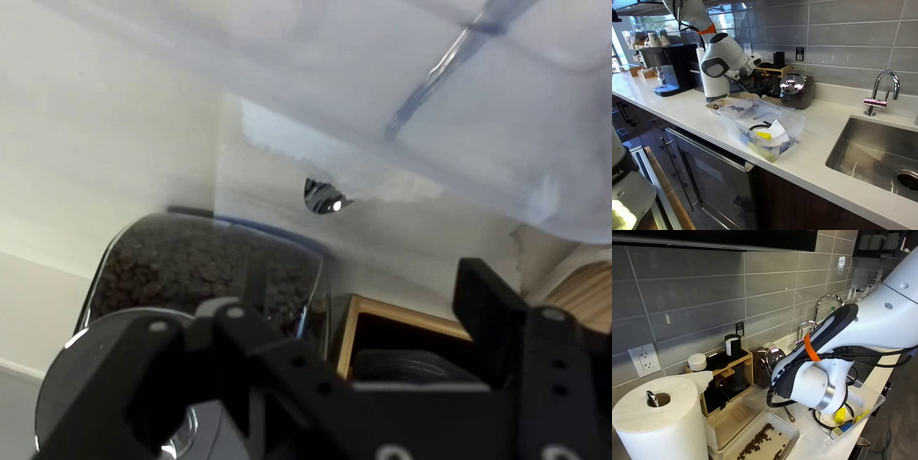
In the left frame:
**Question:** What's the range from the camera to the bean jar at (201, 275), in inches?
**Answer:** Approx. 10.8 inches.

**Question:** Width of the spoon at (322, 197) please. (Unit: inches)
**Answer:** Approx. 0.7 inches.

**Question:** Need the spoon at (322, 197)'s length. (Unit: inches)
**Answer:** Approx. 1.1 inches.

